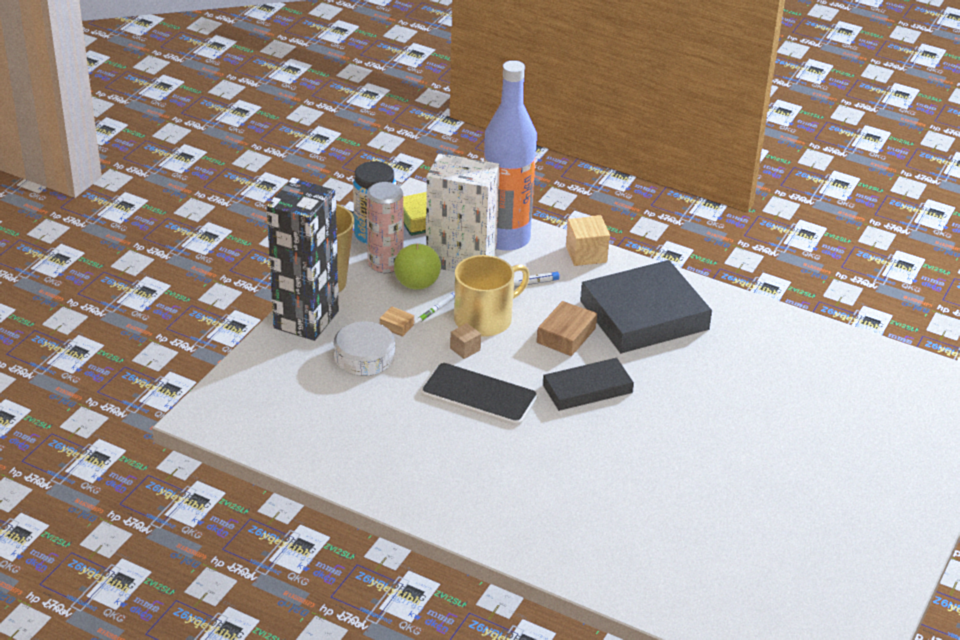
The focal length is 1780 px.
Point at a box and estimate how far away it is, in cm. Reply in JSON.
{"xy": [645, 306], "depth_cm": 255.2}
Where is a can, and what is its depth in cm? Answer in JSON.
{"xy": [364, 348], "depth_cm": 246.7}
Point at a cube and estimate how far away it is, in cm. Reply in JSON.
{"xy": [465, 341], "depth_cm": 249.1}
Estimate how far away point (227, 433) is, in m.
2.38
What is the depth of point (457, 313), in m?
2.55
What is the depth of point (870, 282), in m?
4.09
